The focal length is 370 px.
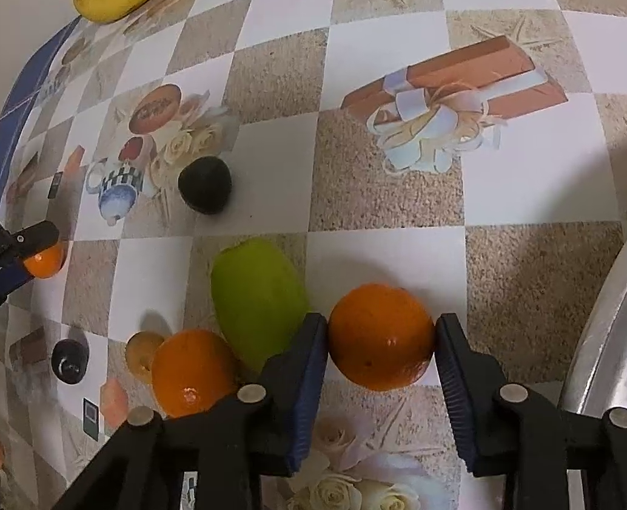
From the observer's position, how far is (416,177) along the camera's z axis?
147 millimetres

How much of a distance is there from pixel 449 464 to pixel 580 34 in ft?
0.686

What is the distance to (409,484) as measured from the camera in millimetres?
121

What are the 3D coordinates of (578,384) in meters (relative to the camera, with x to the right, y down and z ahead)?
(0.072, 0.039, 0.081)

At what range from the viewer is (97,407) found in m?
0.195

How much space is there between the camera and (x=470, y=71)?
146 millimetres

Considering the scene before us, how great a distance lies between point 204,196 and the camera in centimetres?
17.0

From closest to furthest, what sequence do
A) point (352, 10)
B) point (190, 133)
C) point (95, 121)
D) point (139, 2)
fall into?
point (352, 10) → point (190, 133) → point (95, 121) → point (139, 2)

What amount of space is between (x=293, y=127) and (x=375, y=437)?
0.145 m

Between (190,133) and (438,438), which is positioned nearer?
(438,438)

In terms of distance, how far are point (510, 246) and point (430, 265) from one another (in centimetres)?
3.2

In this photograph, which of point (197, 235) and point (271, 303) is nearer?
point (271, 303)

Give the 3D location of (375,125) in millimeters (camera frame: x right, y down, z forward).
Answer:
(27, -58, 159)

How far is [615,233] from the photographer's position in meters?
0.109

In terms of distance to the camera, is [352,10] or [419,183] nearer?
[419,183]

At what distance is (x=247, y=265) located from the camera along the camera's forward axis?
0.132m

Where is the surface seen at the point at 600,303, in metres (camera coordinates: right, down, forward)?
(0.081, 0.016, 0.083)

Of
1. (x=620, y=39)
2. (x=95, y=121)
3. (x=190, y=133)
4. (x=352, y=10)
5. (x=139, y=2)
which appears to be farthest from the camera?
(x=139, y=2)

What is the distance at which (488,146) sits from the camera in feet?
0.449

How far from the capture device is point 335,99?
0.171m

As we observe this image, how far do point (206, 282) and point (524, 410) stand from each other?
15.0 centimetres

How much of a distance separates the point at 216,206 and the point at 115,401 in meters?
0.134

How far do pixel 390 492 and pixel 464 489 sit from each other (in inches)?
1.13
